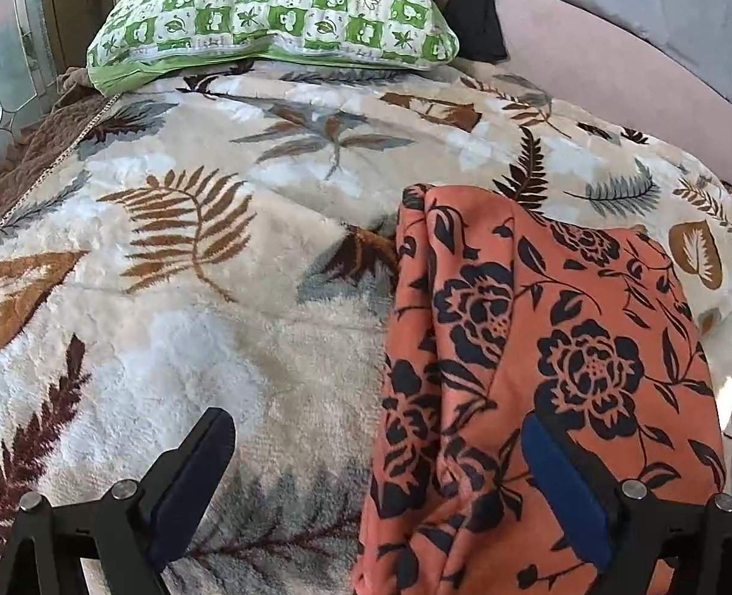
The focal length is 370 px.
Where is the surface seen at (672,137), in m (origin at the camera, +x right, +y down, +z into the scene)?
(0.574, -0.309, 0.472)

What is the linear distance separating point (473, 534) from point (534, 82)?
0.631 meters

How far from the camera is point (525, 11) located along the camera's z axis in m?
0.440

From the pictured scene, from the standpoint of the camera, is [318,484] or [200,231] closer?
[318,484]

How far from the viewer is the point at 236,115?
1.195 ft

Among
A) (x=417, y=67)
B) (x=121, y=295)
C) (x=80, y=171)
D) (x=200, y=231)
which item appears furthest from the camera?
(x=417, y=67)

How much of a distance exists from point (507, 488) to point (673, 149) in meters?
0.717

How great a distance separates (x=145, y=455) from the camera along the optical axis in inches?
6.15

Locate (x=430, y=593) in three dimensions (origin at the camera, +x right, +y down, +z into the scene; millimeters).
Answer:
(20, 95, 90)

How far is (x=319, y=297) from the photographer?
23.1cm

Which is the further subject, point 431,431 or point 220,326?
point 220,326

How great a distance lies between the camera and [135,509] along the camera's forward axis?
0.060 meters

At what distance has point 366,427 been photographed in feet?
0.608

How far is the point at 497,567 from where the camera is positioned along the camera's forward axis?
10.5 centimetres

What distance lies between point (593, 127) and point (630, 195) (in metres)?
0.181

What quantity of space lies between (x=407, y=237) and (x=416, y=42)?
330 millimetres

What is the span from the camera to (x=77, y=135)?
0.336 meters

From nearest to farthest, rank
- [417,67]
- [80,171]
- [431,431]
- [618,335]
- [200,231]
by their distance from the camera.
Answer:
[431,431]
[618,335]
[200,231]
[80,171]
[417,67]

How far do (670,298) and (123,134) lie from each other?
0.577 meters

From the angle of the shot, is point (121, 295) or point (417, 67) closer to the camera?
point (121, 295)

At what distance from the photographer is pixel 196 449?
8.6 centimetres

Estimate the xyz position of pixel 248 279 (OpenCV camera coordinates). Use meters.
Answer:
(-0.075, -0.012, 0.228)

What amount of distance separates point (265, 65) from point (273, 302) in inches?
15.63
